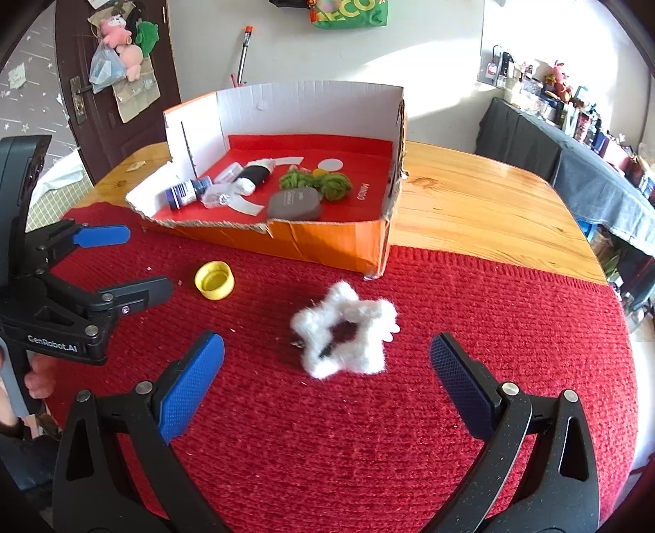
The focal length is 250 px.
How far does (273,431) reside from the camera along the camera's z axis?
120mm

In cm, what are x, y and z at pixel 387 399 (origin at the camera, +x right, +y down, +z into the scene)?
(3.6, 8.2, 13.1)

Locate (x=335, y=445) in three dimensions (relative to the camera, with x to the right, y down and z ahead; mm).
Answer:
(5, 103, 114)

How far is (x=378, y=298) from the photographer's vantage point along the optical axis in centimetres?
17.9

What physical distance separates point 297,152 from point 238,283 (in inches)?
9.11

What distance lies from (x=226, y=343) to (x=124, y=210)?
29.6 centimetres

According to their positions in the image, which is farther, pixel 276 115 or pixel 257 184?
pixel 276 115

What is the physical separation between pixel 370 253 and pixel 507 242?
0.576 ft

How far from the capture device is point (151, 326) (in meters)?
0.166

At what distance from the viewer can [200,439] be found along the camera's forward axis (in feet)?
0.368

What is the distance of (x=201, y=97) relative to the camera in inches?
10.79

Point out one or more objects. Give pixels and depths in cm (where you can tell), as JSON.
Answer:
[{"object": "wooden table", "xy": [482, 213], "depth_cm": 25.6}, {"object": "cluttered shelf", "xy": [573, 119]}, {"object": "white fluffy star hair clip", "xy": [346, 331], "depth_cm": 15.6}, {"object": "dark door", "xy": [151, 116], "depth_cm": 108.5}]

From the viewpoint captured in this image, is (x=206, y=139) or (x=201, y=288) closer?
(x=201, y=288)

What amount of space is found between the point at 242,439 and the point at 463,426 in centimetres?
13.3

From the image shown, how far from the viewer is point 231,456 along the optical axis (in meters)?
0.108

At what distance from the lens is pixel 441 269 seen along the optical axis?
0.194 meters

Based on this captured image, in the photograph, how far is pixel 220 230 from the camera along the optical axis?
0.566ft

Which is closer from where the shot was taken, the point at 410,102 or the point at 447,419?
the point at 447,419
